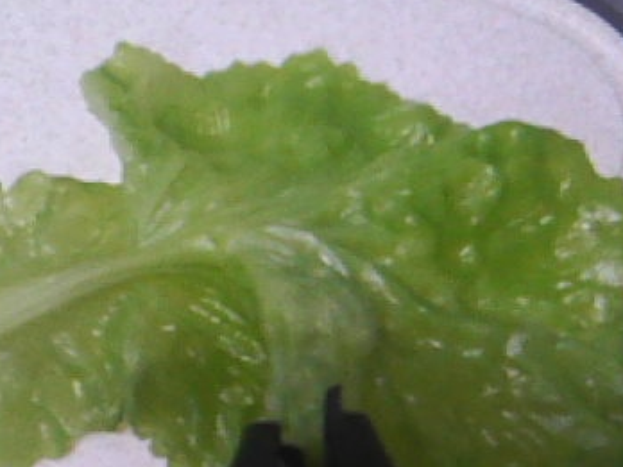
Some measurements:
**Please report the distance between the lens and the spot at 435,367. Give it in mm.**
Roughly 150 mm.

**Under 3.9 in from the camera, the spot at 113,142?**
no

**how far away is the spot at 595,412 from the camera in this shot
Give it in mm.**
Roughly 151 mm from the viewpoint.

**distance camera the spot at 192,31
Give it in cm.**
The spot at 192,31 sits about 20.8 cm away.

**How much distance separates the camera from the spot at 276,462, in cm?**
I'd say 9.9 cm.

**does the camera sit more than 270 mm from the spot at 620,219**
no

